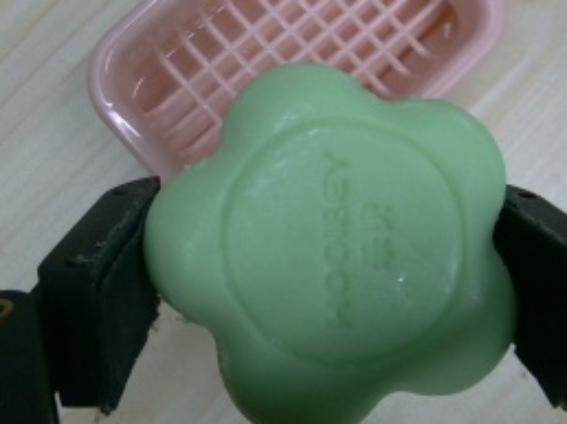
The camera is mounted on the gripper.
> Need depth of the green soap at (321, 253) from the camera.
approx. 7.3 centimeters
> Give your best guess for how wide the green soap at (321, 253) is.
approx. 6.0 centimeters
